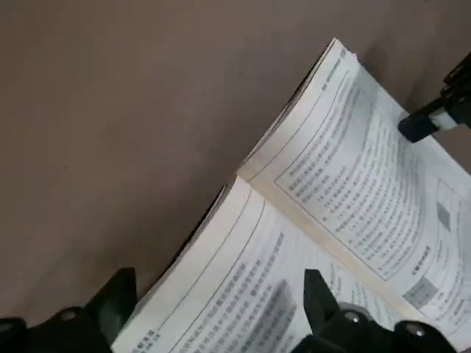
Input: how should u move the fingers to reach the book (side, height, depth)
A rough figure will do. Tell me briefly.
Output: Approximately 0.07 m to the right, 0.03 m up and 0.05 m forward.
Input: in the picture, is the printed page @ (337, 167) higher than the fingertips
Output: Yes.
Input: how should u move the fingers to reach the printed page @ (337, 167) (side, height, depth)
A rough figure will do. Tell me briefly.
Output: Approximately 0.08 m to the right, 0.05 m up and 0.05 m forward.
